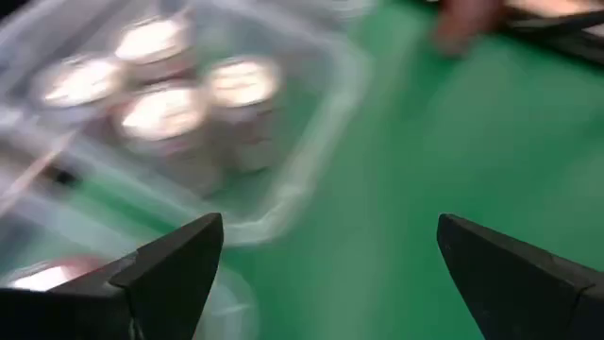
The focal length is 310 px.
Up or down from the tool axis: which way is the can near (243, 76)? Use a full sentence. In the gripper's own frame, pointing straight at the can near (243, 76) requires the gripper to move up.
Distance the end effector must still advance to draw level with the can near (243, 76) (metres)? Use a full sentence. The along-axis distance from the fingertips to the can near (243, 76) works out to 0.152 metres.
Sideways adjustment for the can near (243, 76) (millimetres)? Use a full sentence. Centering the tool tip on the can near (243, 76) calls for a sideways translation of 58 millimetres left.
